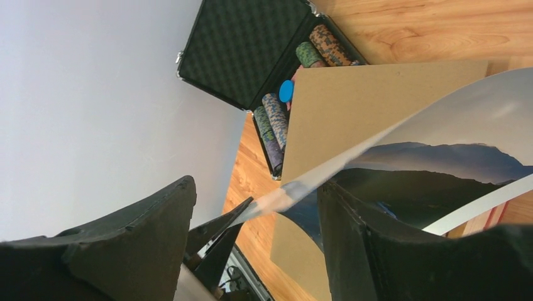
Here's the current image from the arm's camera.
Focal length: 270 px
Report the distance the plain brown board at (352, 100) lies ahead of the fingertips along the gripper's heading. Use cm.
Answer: ~25.2 cm
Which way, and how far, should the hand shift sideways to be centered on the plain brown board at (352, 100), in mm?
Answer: 145 mm to the right
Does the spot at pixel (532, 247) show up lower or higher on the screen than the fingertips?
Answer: lower
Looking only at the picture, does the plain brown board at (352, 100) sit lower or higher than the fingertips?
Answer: higher
